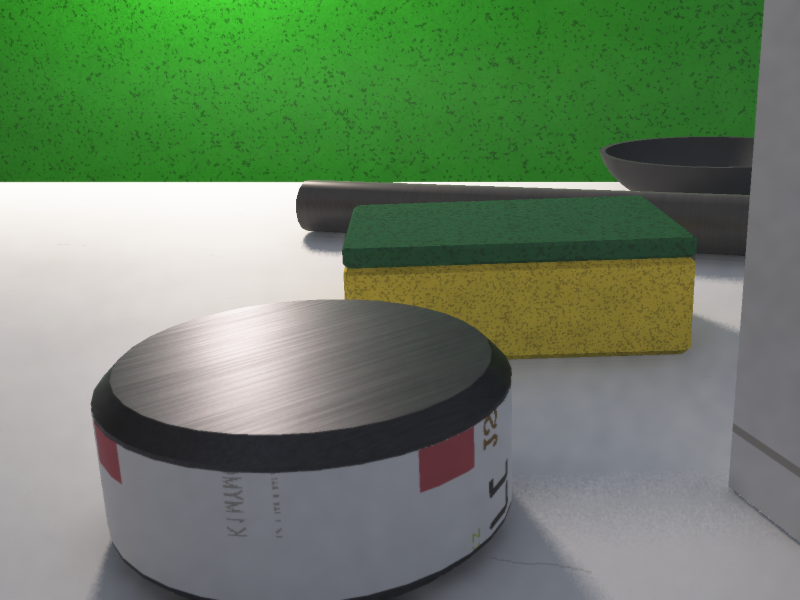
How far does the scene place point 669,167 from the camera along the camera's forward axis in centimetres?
44.3

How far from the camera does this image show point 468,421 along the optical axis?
0.165 m

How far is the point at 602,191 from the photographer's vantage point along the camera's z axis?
15.75 inches

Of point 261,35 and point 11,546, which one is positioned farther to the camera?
point 261,35

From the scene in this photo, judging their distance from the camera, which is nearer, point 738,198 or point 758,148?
point 758,148

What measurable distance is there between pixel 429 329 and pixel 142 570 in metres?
0.076

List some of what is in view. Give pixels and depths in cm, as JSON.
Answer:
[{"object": "sponge", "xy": [534, 271], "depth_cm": 27.2}]

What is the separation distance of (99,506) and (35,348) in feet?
0.395

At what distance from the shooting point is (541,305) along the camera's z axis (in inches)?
10.81

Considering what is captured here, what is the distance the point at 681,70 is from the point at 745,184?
38.0 centimetres

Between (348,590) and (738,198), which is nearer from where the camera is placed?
(348,590)

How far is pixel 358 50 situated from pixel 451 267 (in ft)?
1.982

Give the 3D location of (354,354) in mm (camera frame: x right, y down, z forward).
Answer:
(-9, 11, 190)

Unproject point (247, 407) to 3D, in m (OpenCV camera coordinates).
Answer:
(-0.027, 0.019, 0.166)

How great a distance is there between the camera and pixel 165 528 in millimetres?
162

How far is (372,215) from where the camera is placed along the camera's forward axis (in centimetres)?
31.5

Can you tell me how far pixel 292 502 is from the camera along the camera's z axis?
0.154 m

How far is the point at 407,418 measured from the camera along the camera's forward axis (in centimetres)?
16.0
